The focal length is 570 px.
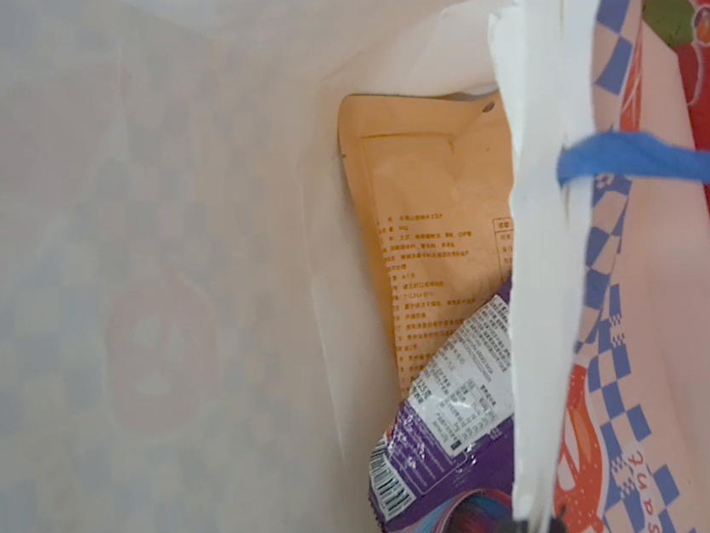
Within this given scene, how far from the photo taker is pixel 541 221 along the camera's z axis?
0.239 feet

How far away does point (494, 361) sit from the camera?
25.5 cm

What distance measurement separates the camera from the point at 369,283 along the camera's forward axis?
33.3 cm

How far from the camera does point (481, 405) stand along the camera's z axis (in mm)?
252

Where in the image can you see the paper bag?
(605, 70)

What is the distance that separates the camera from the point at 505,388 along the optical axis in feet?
0.82

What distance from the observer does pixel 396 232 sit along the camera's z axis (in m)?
0.32

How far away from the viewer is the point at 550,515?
0.08 meters

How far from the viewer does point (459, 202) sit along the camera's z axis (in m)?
0.31
